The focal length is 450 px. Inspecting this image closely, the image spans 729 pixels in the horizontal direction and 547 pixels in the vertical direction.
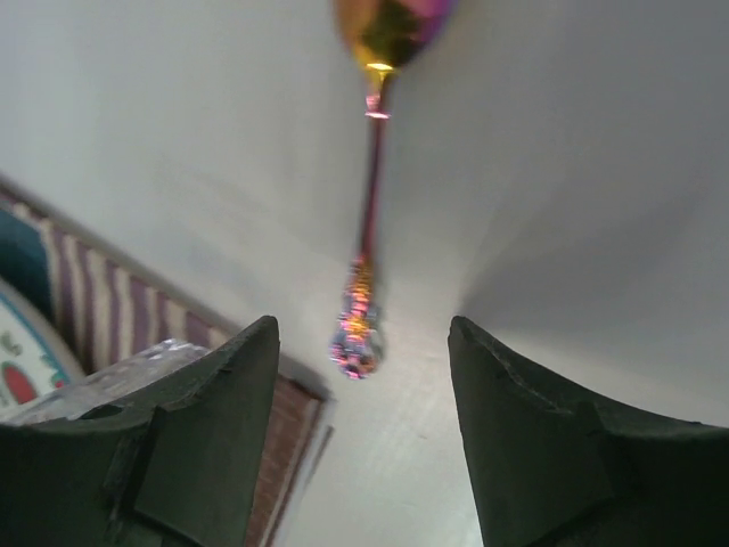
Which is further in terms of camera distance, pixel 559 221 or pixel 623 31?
pixel 559 221

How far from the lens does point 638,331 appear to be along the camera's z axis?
0.13 metres

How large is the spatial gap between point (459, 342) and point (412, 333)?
0.03 meters

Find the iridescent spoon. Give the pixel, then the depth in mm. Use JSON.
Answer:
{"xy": [373, 171], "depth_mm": 146}

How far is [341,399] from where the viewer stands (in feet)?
0.62

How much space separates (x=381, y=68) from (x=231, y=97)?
0.06m

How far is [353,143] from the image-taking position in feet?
0.48

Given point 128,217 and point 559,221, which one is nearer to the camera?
point 559,221

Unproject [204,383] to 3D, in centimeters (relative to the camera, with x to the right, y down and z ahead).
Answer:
(-3.3, 2.2, 8.8)

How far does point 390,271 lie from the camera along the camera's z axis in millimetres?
158

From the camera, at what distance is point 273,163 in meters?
0.16

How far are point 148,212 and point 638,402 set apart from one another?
0.670 ft

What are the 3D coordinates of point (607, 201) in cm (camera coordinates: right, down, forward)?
(6.6, -2.0, 12.1)

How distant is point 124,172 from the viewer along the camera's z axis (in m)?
0.20

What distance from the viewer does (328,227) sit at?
162mm

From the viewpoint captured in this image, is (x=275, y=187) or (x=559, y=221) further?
(x=275, y=187)

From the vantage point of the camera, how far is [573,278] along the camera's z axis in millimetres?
132

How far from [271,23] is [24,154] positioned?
16.3 cm
